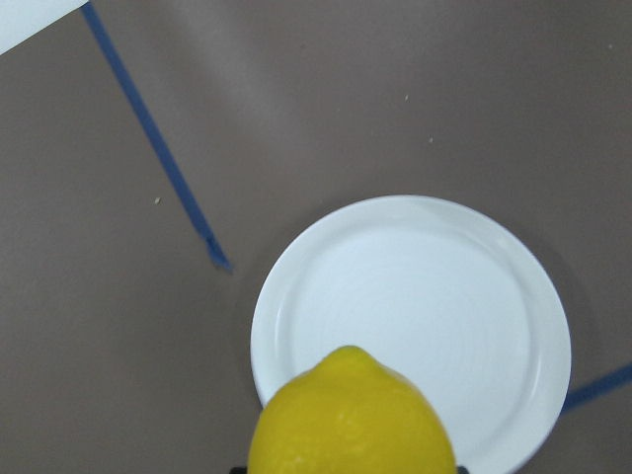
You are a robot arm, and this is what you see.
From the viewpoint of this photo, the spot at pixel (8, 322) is 32.0cm away.
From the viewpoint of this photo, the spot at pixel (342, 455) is 11.8cm away.
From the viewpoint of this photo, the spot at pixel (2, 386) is 31.6cm away.
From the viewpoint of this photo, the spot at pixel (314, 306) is 28.8cm away.
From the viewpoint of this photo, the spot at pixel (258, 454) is 13.0cm away.
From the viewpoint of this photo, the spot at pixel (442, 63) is 29.4cm away.
